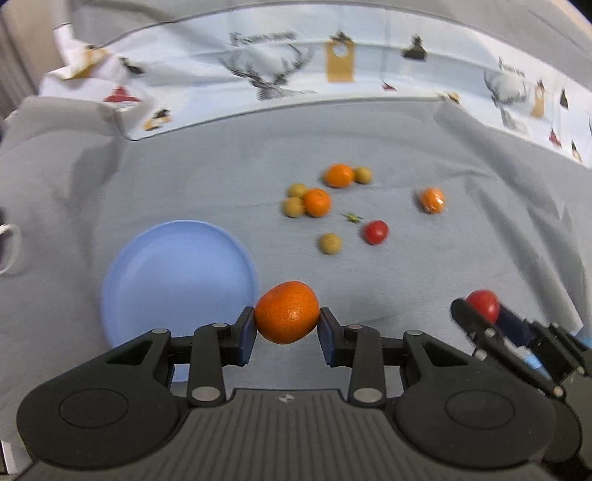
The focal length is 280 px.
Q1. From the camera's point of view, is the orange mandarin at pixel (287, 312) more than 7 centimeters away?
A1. yes

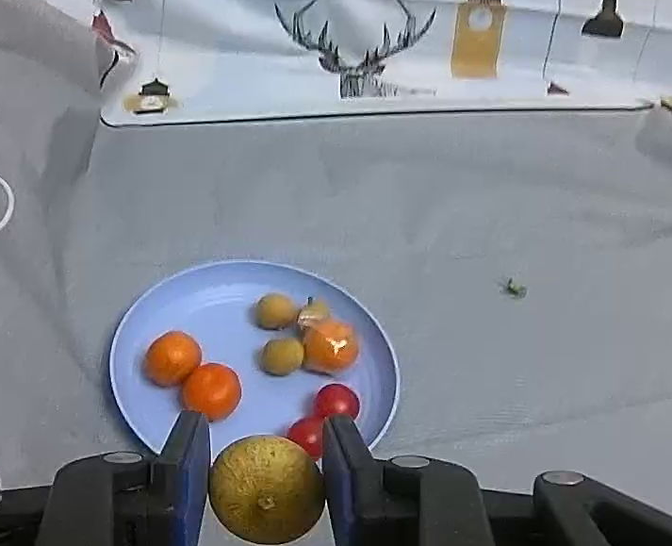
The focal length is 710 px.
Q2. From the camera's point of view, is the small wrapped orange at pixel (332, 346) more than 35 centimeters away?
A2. yes

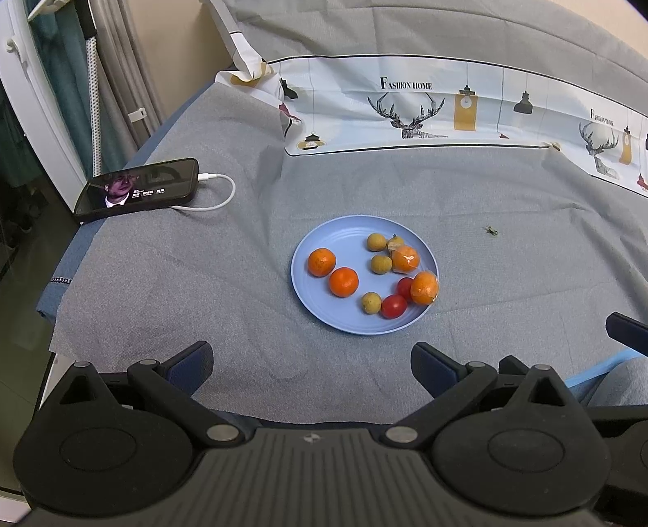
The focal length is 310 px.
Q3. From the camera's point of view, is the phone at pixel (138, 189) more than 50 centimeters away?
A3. no

